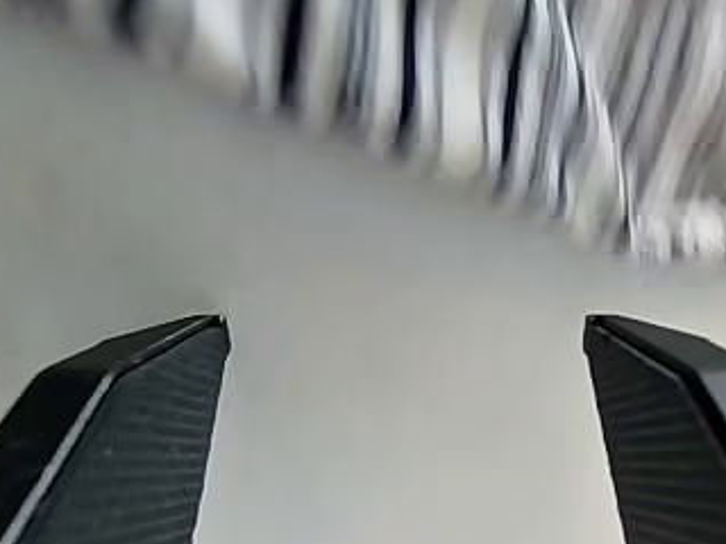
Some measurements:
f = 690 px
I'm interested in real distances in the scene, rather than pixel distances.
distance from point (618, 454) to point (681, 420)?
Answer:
2.3cm
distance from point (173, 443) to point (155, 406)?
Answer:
0.8cm
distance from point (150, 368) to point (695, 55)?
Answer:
14.4cm
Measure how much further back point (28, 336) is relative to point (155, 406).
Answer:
2.4cm
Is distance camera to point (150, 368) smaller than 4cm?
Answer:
no
